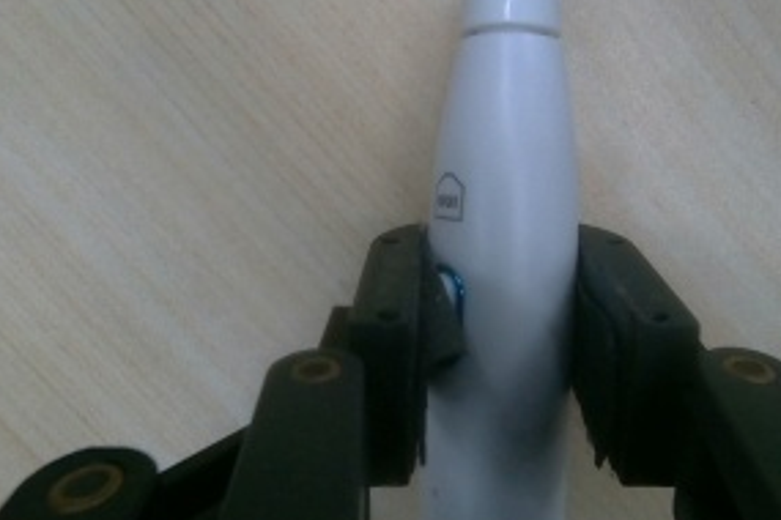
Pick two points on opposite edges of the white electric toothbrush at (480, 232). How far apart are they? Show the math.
Real span ≈ 2.1 cm
Edge pixels: (428, 231), (576, 234)
Span in pixels = √((576 - 428)² + (234 - 231)²) = 148 px
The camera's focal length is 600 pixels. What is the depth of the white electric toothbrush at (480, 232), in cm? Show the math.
Distance = focal length × real span / span in pixels = 600 × 2.1 / 148 = 8.5 cm
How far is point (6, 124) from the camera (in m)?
0.12
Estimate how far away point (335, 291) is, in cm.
11.8
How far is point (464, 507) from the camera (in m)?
0.09
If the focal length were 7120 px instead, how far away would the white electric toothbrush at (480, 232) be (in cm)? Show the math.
Distance = focal length × real span / span in pixels = 7120 × 2.1 / 148 = 101.0 cm
